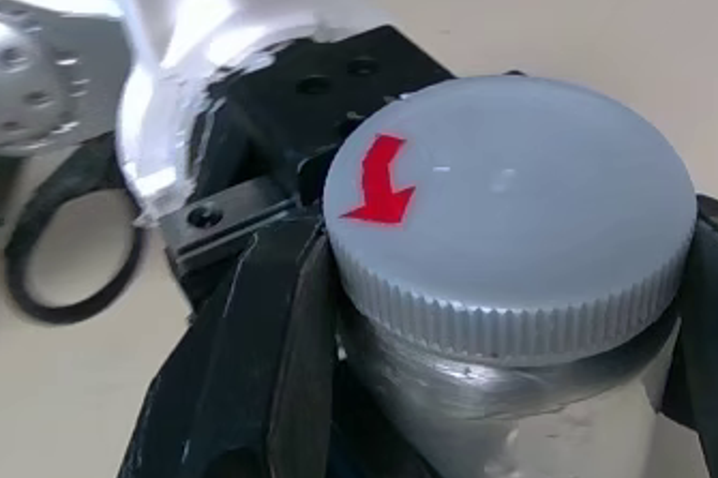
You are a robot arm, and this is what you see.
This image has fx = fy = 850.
object width the grey cap = 49 millimetres
distance camera to the red arrow = 119 millimetres
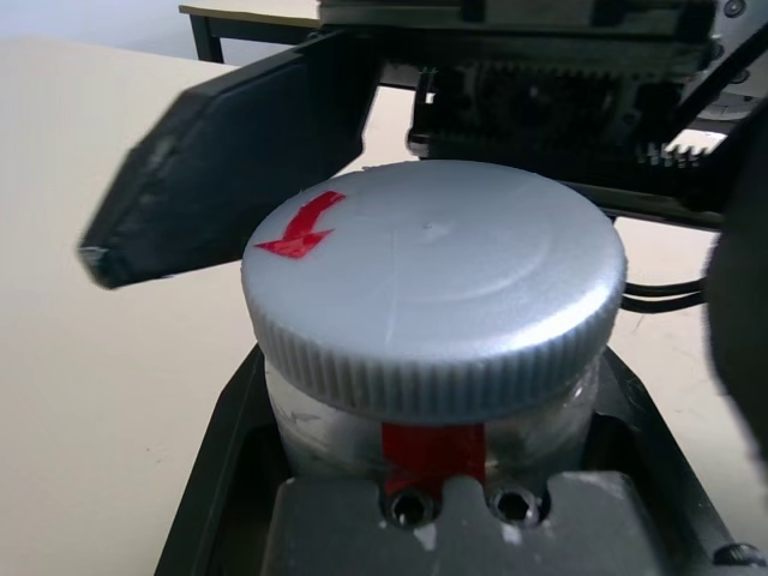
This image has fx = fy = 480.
distance camera to the grey cap = 64 millimetres
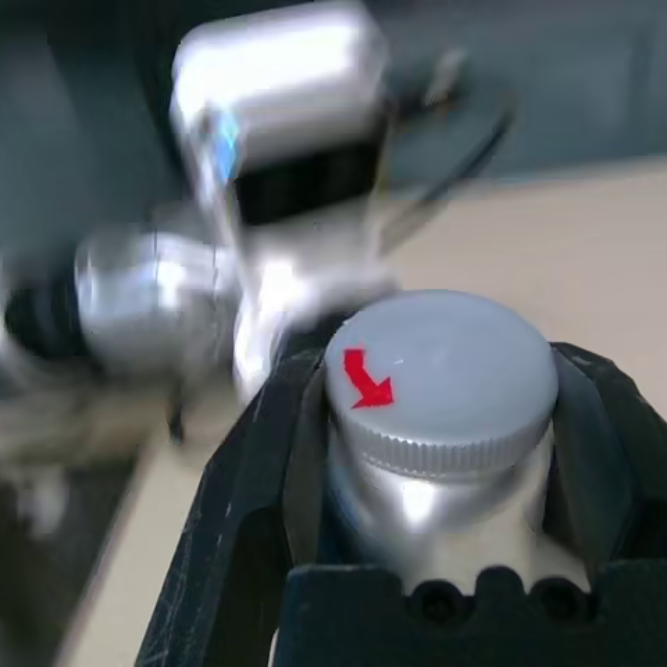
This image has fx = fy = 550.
distance camera to the grey cap = 112 millimetres
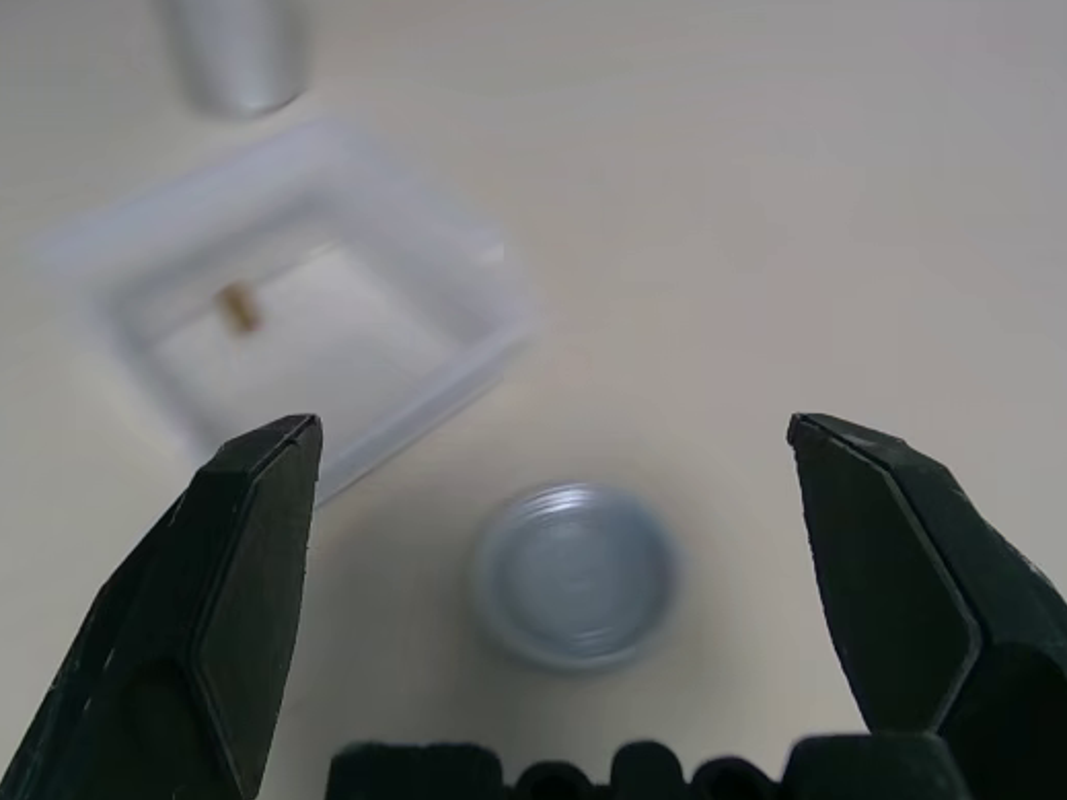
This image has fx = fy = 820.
distance camera to the grey cap = 206 millimetres
